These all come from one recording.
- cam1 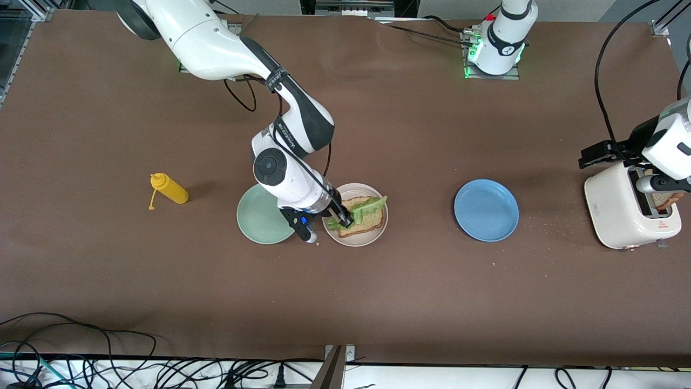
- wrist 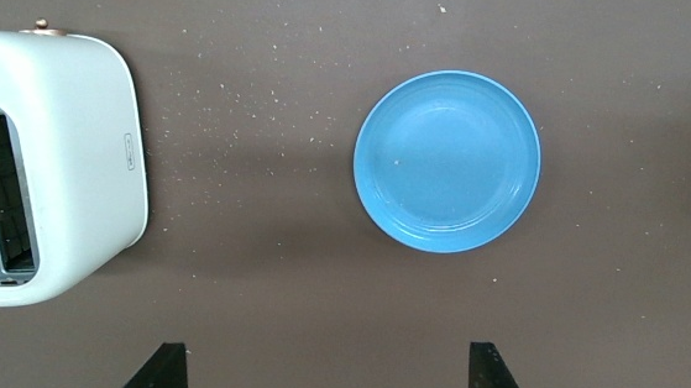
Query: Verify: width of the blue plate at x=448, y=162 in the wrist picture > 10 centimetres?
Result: Yes.
